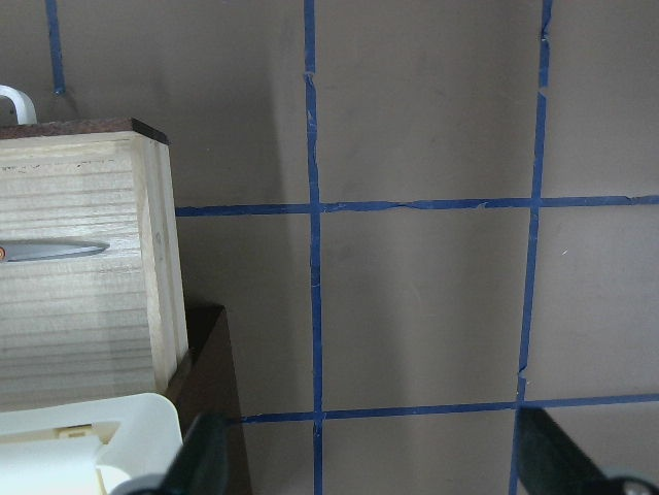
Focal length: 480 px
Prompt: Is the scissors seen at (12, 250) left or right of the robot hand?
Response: Left.

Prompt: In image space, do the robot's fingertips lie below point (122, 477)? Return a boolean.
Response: False.

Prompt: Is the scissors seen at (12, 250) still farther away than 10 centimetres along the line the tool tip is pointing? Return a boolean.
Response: True

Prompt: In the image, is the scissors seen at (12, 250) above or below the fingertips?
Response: Above.

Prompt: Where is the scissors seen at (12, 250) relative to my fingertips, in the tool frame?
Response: Left 26.5 centimetres, up 3.6 centimetres, forward 22.1 centimetres.

